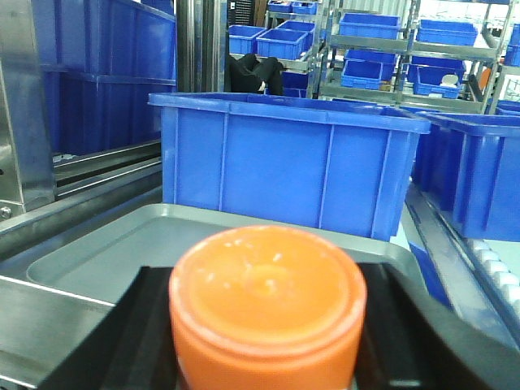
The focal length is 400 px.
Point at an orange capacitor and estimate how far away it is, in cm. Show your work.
Location: (268, 300)
Opposite edges: (171, 307), (364, 307)
Size in pixels = 364 − 171 = 193 px
Actual size ≈ 4.1 cm
Depth = focal length × actual size / size in pixels = 400 × 4.1 / 193 = 8.5 cm
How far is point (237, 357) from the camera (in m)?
0.075
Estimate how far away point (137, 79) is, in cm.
93.6
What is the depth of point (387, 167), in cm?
48.7
